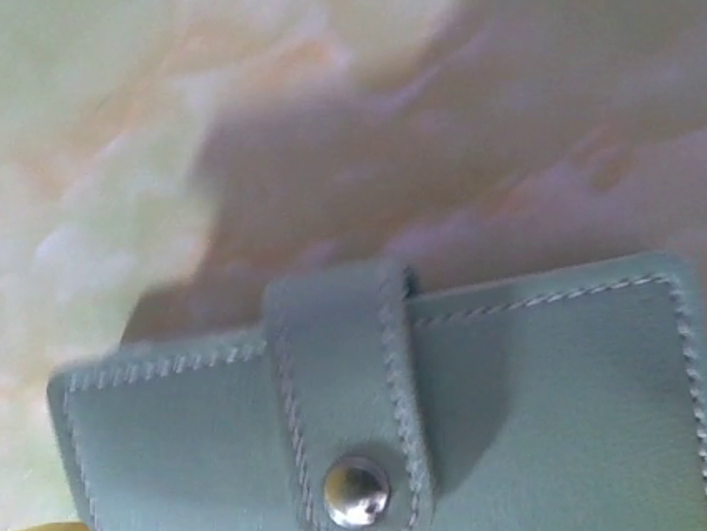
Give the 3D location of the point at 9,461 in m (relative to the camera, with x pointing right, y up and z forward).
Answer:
(-0.072, -0.041, 0.139)

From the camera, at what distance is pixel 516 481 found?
0.310 feet

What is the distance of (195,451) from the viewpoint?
10.4 centimetres

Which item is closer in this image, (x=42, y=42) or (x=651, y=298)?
(x=651, y=298)

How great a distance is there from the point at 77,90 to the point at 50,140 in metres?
0.011

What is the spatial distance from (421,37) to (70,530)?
88 mm

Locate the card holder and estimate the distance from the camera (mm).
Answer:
(420, 510), 95 mm

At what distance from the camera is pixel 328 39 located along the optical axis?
0.347ft

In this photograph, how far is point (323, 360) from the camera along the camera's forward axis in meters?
0.096

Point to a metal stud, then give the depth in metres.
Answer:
(356, 491), 0.095 metres

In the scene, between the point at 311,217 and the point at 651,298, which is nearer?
the point at 651,298

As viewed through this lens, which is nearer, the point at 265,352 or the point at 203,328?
the point at 265,352

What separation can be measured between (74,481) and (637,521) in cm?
9.1

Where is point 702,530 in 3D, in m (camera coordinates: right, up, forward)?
(0.053, -0.040, 0.092)

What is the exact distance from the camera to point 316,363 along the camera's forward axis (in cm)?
9.6

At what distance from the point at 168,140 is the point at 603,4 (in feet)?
0.243

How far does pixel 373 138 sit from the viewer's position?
0.108m

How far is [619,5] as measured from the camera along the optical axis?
0.095 metres

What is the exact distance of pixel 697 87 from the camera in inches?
3.74
